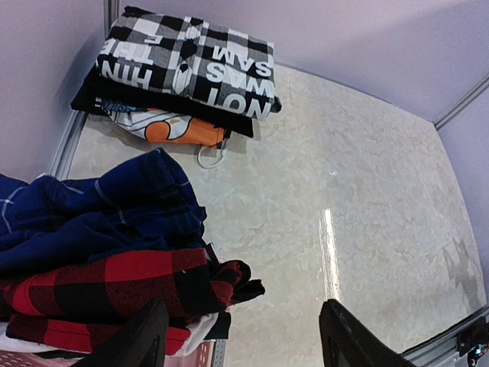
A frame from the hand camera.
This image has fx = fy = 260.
How far is the red-and-black plaid shirt at (114, 284) from my fingertips? Tell me briefly.
About 7 cm from the red-and-black plaid shirt at (114, 284).

